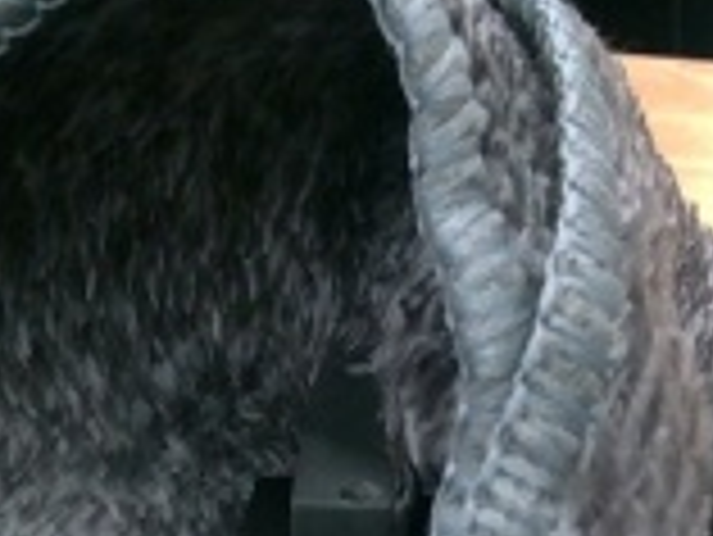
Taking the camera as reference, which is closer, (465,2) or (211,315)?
(465,2)

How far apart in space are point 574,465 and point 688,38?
1500 mm

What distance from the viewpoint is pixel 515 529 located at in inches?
2.43

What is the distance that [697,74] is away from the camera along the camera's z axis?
20.71 inches

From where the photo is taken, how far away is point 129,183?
0.399ft

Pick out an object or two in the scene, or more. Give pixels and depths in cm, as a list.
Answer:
- grey fluffy cloth (183,261): 13.0 cm

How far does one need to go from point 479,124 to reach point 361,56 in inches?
1.67

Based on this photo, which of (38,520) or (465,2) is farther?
(38,520)

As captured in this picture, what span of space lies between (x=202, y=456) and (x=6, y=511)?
2.6 cm

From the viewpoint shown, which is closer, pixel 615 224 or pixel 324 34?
pixel 615 224

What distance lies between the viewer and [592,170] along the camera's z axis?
0.07 metres

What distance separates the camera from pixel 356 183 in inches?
5.05

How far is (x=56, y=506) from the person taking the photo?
0.425ft

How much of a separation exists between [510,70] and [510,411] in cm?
3.2

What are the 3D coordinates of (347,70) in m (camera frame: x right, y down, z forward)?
(-0.001, -0.023, 0.118)

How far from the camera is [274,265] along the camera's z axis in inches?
5.21

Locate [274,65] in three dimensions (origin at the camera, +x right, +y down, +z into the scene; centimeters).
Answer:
(-0.9, -2.3, 11.5)

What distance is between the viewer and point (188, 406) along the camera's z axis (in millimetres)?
137
